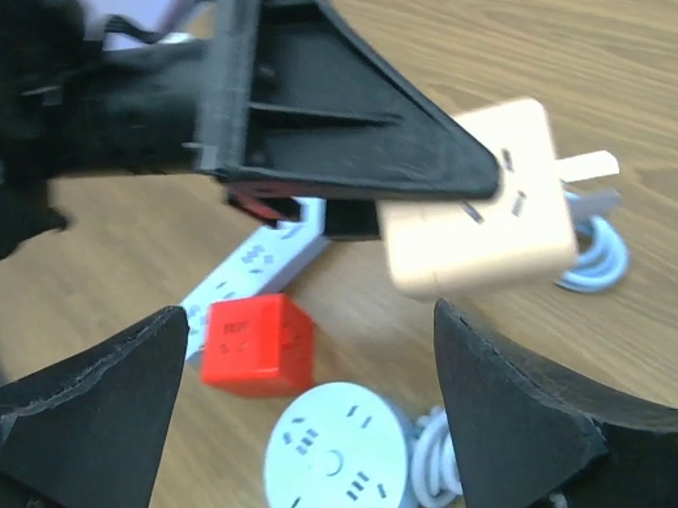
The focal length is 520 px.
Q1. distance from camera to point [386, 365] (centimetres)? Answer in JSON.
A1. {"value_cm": 36.7}

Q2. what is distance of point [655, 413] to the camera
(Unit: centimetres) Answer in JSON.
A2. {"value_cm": 7.3}

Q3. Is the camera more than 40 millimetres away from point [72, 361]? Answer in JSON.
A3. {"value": true}

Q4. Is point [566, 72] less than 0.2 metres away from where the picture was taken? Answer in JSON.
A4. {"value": false}

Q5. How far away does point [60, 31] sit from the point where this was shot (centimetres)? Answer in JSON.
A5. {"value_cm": 18.4}

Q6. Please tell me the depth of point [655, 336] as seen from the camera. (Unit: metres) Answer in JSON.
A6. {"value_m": 0.316}

